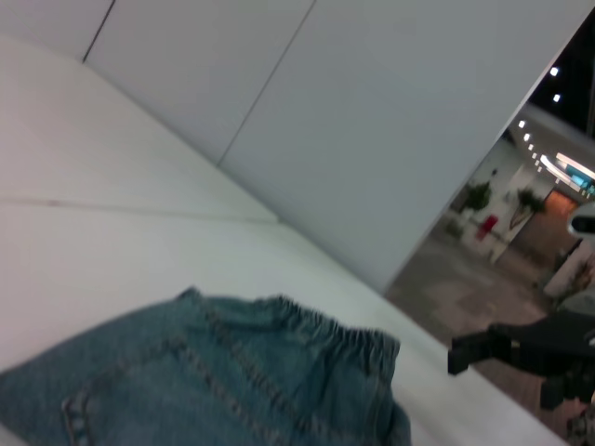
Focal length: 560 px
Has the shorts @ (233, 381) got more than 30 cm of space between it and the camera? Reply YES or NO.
YES
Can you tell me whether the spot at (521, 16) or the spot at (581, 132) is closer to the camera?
the spot at (521, 16)
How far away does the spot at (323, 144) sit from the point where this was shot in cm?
96.9 cm
